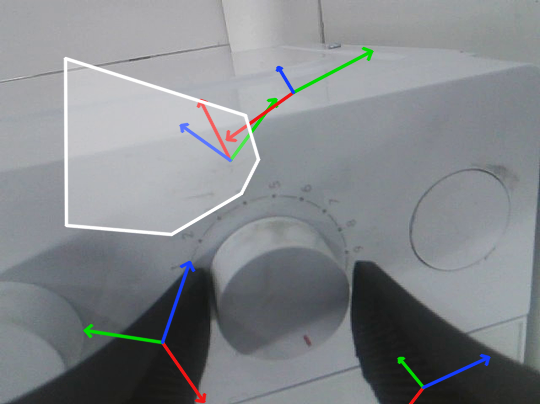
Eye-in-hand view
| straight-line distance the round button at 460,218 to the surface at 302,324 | 6 centimeters |
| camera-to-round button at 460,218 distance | 13 centimeters |
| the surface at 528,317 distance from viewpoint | 17 centimeters |
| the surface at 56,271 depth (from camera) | 11 centimeters |
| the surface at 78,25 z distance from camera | 67 centimeters |
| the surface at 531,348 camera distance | 17 centimeters |
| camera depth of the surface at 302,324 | 11 centimeters |
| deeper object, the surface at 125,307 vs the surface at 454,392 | the surface at 125,307 |
